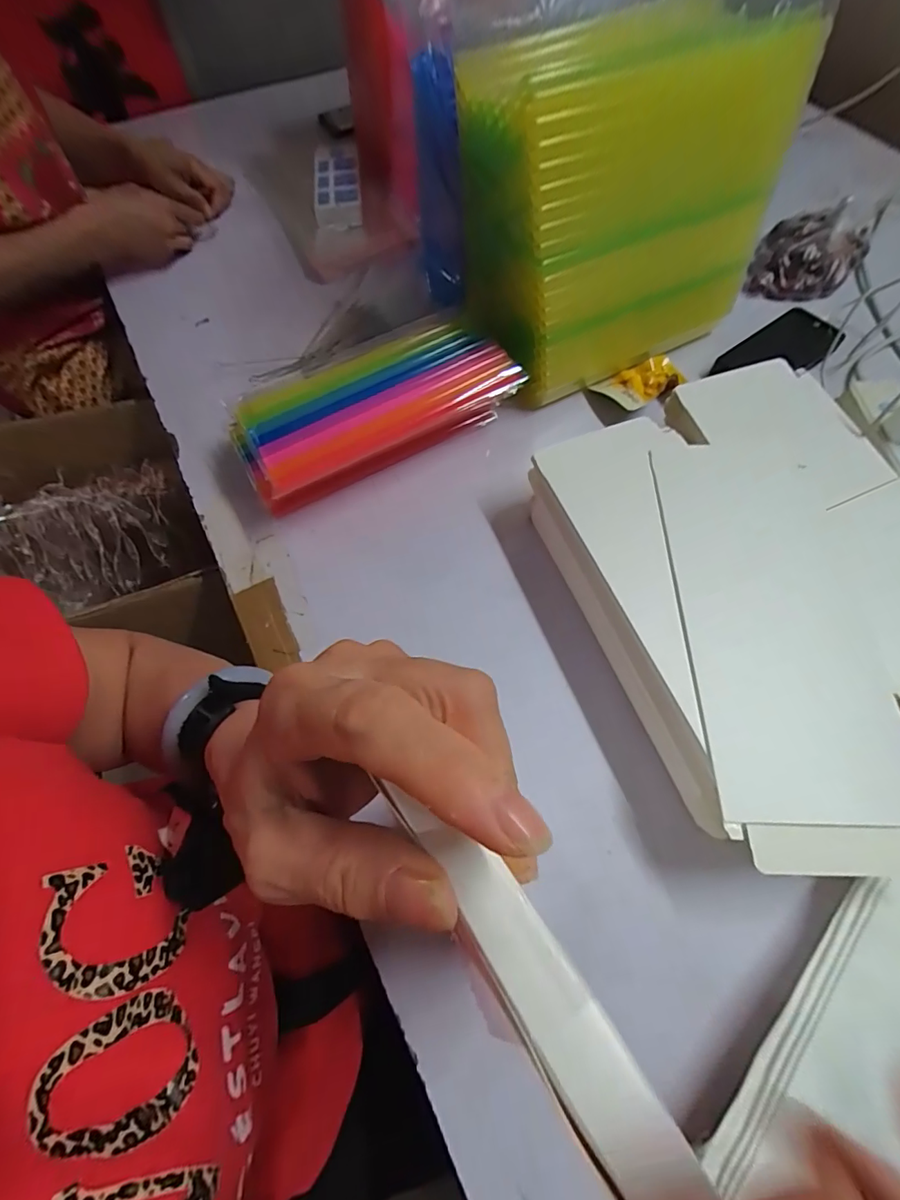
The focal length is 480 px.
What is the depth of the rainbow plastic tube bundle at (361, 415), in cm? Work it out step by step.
Endpoints: (247, 471), (505, 351)
True size ≈ 29.8 cm
Apparent size = √((505 - 247)² + (471 - 351)²) = 285 px
Distance = focal length × true size / apparent size = 480 × 29.8 / 285 = 50.2 cm
